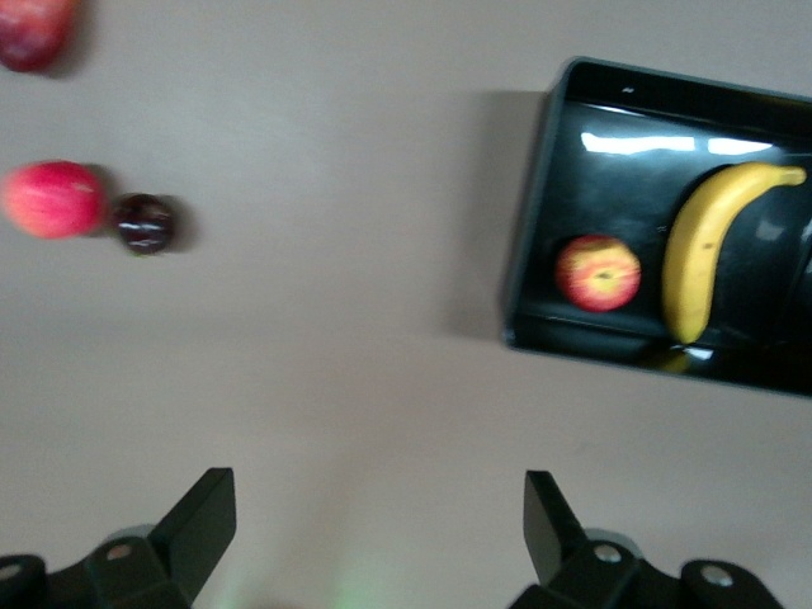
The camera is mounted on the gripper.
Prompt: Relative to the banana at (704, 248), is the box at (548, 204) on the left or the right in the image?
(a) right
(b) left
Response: (b)

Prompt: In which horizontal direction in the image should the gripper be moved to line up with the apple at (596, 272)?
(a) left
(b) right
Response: (b)

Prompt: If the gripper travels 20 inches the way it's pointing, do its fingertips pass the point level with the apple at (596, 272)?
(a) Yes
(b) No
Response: (a)

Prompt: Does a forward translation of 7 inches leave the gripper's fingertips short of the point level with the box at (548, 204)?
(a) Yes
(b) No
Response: (a)

